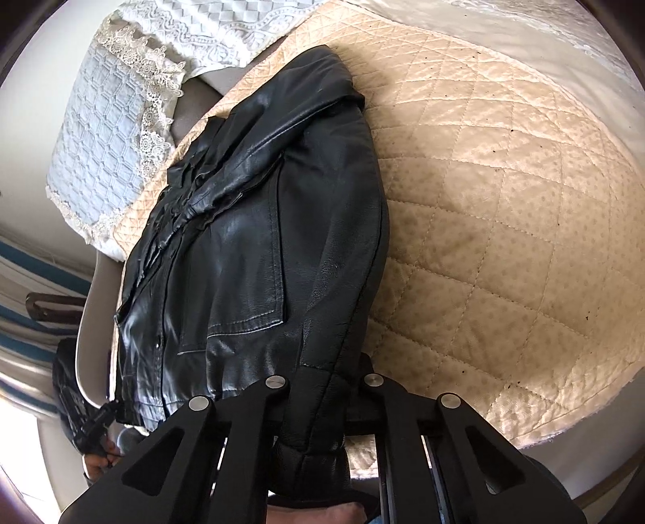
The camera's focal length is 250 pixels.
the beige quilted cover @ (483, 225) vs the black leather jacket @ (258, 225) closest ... The beige quilted cover
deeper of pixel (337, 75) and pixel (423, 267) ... Pixel (337, 75)
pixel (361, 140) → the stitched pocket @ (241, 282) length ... 13cm
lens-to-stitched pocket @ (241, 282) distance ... 18cm
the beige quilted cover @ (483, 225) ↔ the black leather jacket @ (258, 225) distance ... 15cm
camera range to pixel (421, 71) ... 14cm
